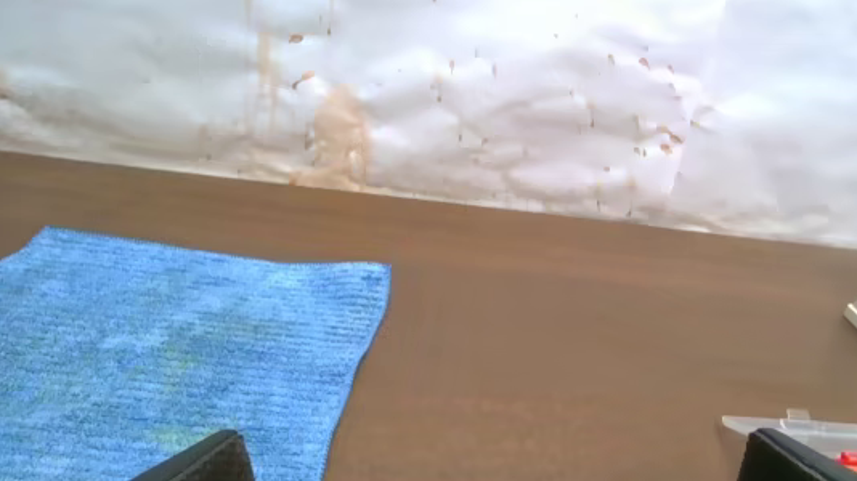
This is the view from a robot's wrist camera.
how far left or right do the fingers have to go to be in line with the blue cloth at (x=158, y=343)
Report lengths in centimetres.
23.0 centimetres left
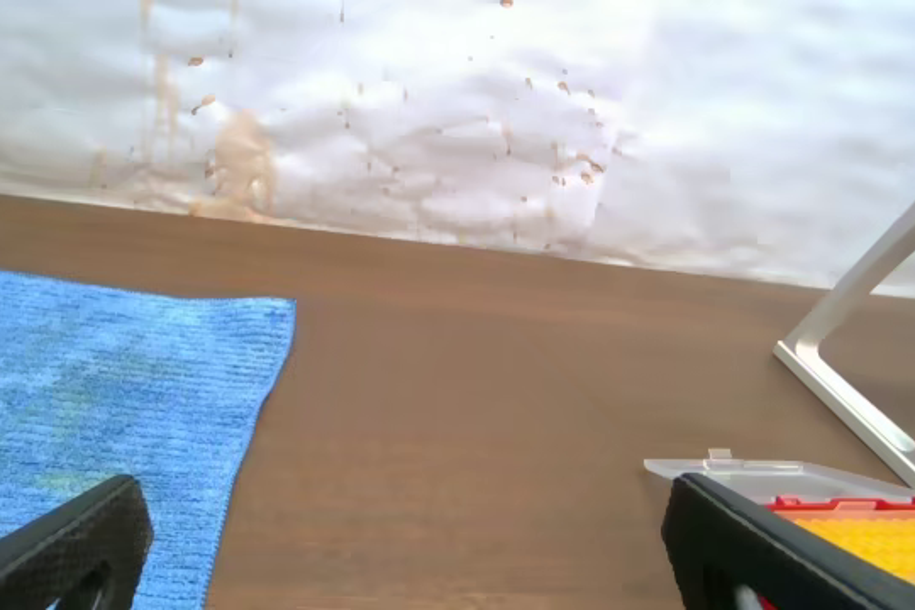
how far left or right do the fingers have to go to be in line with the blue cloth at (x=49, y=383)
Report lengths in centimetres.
23.0 centimetres left
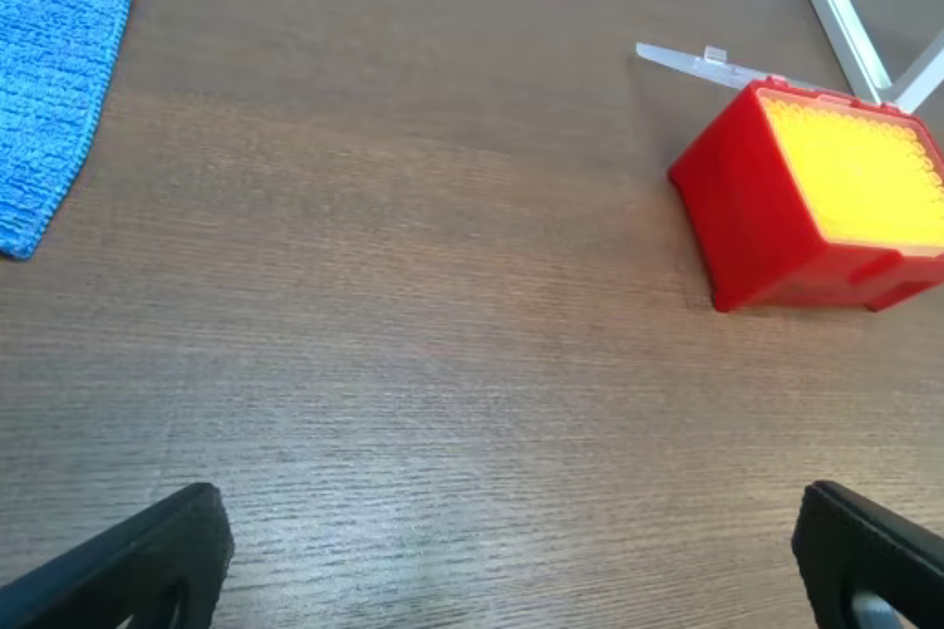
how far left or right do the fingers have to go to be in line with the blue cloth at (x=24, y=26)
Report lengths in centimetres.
17.0 centimetres left
